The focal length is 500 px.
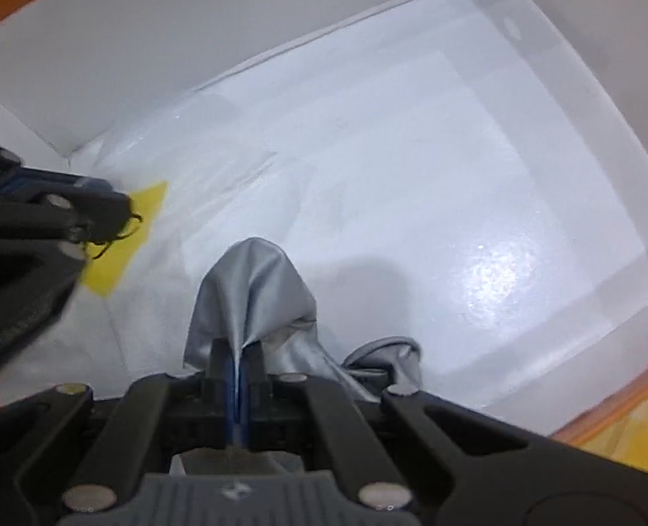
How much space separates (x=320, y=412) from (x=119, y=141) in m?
0.205

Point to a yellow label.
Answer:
[132,238]

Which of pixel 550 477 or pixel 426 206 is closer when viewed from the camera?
pixel 550 477

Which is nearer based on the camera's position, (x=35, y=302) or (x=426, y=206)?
(x=35, y=302)

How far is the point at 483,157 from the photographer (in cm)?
22.7

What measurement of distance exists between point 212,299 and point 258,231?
0.081m

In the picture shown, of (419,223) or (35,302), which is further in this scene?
(419,223)

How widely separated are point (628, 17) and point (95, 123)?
266 mm

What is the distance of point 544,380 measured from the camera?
199 mm

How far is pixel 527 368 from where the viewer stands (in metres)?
0.201

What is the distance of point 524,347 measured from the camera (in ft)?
0.668

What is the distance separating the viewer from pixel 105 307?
8.52 inches

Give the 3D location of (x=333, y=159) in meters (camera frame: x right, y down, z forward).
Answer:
(0.005, -0.048, 0.233)

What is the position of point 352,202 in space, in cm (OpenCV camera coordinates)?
(1.3, -2.7, 22.7)

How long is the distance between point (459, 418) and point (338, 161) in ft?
0.537

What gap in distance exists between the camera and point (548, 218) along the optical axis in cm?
21.7

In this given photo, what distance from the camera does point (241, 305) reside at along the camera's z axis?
0.474ft

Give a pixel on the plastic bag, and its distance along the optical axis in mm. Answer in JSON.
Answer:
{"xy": [220, 177], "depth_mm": 236}

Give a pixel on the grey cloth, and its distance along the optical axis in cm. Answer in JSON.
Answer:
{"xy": [257, 288], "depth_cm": 15.1}

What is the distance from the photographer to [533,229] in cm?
21.6
